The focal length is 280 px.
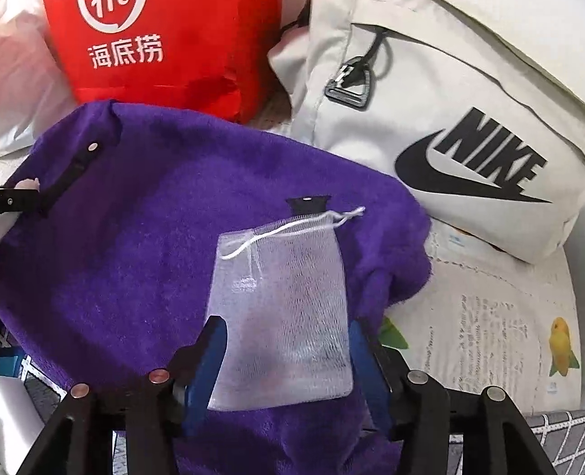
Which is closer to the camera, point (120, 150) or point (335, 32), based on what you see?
point (335, 32)

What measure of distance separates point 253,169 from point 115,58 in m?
0.178

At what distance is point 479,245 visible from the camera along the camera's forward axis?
210 millimetres

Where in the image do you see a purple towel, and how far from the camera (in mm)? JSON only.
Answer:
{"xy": [124, 261], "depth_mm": 166}

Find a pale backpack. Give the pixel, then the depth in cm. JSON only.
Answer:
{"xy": [441, 125], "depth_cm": 15.5}

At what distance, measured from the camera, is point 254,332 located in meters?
0.135

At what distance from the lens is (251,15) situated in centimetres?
16.6

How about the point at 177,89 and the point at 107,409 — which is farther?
the point at 177,89

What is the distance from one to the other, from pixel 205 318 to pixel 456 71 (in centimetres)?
22.4

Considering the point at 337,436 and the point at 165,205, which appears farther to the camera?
the point at 165,205

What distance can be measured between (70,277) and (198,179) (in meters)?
0.126

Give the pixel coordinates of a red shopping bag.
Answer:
(165,21)

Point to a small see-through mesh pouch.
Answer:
(282, 319)

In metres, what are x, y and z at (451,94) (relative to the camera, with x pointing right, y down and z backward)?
(0.104, -0.095, -0.144)

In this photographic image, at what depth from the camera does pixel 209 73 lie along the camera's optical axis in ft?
0.628

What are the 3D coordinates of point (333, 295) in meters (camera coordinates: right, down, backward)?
(0.021, 0.029, -0.139)

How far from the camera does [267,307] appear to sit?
0.142m

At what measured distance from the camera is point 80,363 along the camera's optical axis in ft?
0.405

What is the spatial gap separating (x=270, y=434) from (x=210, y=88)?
25.1cm

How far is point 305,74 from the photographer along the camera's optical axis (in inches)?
7.66

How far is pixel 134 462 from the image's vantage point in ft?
0.128
